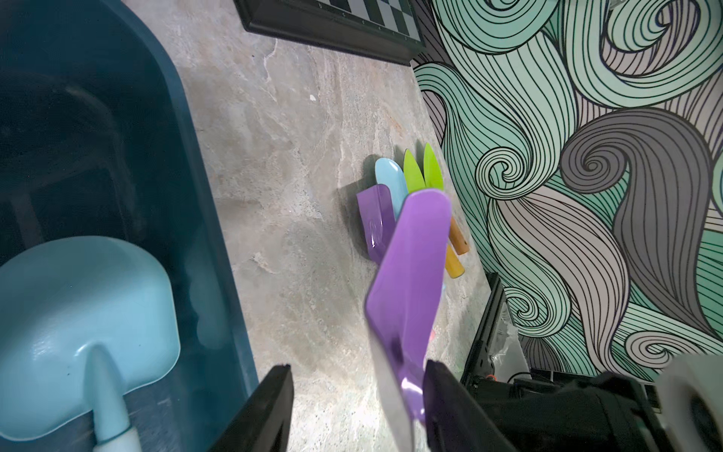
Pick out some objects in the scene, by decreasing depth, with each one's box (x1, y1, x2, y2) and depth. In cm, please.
1. green toy knife: [403, 149, 465, 278]; 40.2 cm
2. light blue spoon: [375, 158, 408, 219]; 34.6 cm
3. purple plastic block: [357, 185, 396, 264]; 32.1 cm
4. dark blue plastic bin: [0, 0, 258, 452]; 15.3 cm

